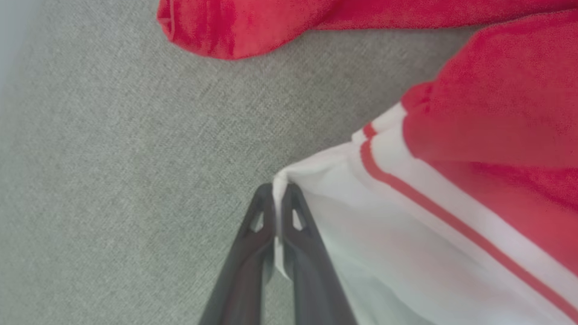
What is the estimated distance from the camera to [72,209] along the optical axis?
0.577 ft

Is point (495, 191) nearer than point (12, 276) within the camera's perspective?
Yes

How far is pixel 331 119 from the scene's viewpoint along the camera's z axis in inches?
4.76

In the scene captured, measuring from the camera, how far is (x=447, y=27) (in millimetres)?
105

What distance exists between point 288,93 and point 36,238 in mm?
197

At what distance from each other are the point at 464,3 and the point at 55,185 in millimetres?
232

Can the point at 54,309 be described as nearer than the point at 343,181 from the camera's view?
No

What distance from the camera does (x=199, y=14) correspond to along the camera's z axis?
113mm

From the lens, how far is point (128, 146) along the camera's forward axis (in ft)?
0.516

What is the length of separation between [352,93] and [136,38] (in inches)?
4.55

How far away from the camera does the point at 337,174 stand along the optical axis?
4.63 inches

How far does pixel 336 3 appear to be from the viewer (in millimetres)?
108

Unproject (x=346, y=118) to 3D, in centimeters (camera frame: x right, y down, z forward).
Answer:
(2.4, -1.8, 11.9)

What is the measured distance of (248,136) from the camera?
133 millimetres

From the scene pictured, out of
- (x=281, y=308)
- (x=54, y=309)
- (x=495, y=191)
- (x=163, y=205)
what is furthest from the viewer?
(x=54, y=309)

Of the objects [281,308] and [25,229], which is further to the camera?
[25,229]

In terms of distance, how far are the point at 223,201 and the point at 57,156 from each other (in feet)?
0.393

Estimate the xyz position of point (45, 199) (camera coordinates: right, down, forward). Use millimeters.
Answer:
(-156, 23, 185)

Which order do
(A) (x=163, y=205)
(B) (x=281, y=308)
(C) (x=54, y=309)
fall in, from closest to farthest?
1. (B) (x=281, y=308)
2. (A) (x=163, y=205)
3. (C) (x=54, y=309)

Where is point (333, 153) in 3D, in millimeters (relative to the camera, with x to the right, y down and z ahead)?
(18, -4, 118)

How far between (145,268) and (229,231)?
0.194 feet

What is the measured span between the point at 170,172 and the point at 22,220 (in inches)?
5.36

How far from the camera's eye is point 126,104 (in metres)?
0.156
